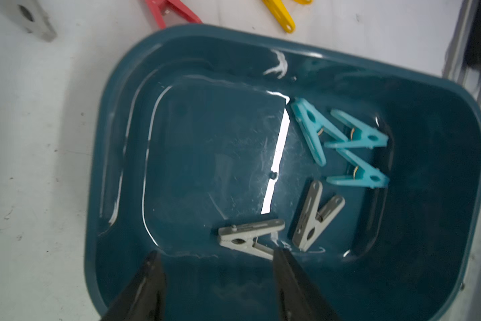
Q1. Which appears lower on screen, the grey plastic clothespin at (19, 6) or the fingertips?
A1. The fingertips

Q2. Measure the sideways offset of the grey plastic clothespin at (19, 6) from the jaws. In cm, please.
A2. 12.6 cm left

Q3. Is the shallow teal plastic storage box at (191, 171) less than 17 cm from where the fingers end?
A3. Yes

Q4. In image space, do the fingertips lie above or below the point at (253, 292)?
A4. Above

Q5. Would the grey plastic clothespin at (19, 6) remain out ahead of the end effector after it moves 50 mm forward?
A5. Yes

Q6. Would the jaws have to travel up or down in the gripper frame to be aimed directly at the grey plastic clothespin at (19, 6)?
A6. Up

